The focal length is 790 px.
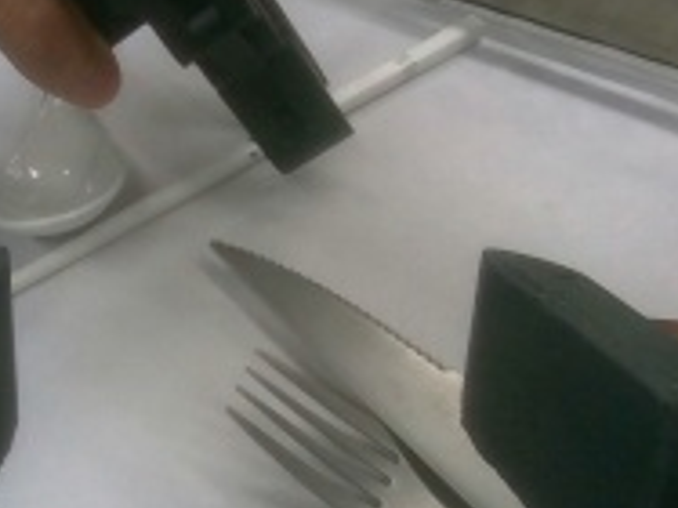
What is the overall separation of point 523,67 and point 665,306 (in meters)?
0.10

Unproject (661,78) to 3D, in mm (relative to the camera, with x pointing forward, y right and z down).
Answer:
(263, 95, -53)

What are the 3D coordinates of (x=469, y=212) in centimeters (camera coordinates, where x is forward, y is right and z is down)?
(23.2, 3.5, -1.2)

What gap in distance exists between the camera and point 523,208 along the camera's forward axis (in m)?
0.23

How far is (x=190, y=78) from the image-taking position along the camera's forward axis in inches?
10.80

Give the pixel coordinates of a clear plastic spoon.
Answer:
[56,175]

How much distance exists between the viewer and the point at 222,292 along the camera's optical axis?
215 mm

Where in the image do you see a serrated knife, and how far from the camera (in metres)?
[328,317], 0.200 metres

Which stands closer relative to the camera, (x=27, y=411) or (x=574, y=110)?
(x=27, y=411)

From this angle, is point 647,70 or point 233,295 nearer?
point 233,295

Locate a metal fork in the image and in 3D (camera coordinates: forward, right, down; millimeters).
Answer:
(346, 455), at (183, 1, 46)

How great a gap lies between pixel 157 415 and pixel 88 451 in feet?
0.06

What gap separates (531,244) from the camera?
224 mm

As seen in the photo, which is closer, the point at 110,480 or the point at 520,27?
the point at 110,480

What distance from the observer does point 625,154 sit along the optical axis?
24.4cm

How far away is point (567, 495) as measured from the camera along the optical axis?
0.09 metres

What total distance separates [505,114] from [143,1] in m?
0.13

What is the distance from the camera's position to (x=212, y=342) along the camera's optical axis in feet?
0.67

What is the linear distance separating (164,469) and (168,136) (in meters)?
0.12

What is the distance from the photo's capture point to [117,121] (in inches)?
10.28
